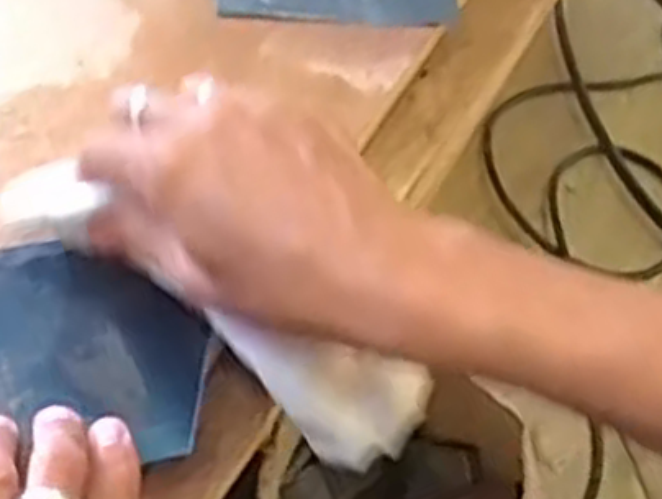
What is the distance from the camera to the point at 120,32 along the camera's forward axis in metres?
0.511

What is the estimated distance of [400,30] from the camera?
1.727ft

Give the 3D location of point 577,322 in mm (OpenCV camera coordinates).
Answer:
(73, 22, 333)

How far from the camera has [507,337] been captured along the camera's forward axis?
33.3 centimetres

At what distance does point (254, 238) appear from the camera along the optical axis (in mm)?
355

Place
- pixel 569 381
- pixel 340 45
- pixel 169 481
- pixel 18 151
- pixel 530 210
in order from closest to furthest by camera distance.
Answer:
1. pixel 569 381
2. pixel 169 481
3. pixel 18 151
4. pixel 340 45
5. pixel 530 210

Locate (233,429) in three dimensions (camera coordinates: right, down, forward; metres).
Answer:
(-0.038, 0.069, 0.431)

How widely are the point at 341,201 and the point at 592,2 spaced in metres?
0.713

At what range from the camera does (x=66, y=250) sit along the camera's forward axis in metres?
0.432

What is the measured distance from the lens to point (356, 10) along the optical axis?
20.97 inches

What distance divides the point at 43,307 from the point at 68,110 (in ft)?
0.334

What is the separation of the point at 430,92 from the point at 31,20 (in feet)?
0.624

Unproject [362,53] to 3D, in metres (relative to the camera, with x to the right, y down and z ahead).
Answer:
(0.015, -0.091, 0.515)

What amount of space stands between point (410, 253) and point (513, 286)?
3.3 cm

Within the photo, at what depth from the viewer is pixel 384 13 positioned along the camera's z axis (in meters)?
0.534

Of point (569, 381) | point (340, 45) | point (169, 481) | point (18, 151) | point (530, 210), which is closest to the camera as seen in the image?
point (569, 381)

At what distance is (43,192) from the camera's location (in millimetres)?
412

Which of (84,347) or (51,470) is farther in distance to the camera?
(84,347)

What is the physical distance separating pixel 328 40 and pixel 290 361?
0.594ft

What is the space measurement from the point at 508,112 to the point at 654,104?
129 millimetres

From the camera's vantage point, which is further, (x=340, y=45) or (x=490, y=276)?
(x=340, y=45)

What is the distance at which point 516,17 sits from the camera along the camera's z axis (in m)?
0.573

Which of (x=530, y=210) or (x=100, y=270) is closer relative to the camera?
(x=100, y=270)
